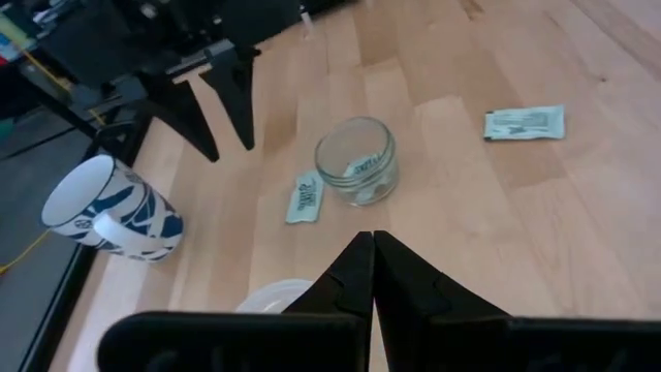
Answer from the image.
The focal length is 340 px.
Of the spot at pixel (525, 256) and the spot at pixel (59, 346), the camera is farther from the spot at pixel (59, 346).
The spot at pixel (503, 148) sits 29.0cm from the camera.
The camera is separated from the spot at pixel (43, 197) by 262.8cm.
